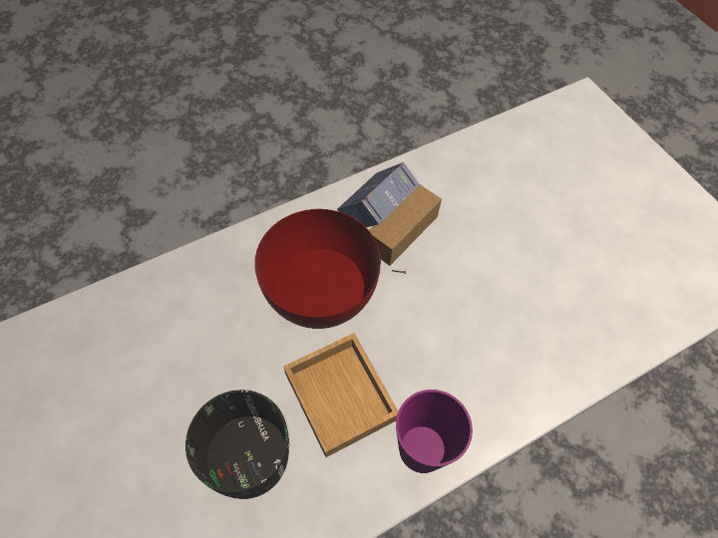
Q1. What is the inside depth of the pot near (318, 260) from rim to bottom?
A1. About 0.078m

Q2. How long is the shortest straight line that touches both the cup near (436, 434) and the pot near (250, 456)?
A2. About 0.127m

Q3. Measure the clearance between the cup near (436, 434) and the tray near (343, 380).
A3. About 0.014m

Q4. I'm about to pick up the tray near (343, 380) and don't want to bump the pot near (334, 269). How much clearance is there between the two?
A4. About 0.019m

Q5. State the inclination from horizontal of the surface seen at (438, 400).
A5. About 83 degrees

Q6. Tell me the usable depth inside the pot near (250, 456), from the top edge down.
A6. About 0.087m

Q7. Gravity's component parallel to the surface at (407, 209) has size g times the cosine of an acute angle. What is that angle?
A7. About 90 degrees

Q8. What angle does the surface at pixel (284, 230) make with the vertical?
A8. About 7 degrees

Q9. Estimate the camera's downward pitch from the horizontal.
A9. About 60 degrees

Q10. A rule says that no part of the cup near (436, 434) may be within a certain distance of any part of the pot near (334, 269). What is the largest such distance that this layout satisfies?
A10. About 0.147m

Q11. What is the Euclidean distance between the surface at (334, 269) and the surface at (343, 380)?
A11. About 0.175m

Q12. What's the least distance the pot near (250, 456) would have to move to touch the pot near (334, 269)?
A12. About 0.115m

